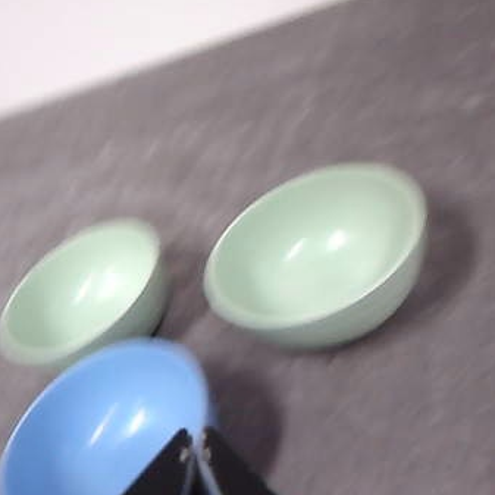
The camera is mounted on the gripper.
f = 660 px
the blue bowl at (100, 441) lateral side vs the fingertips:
Left
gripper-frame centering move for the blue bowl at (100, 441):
Left by 6.2 centimeters / down by 15.8 centimeters
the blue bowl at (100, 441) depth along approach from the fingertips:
25.7 centimeters
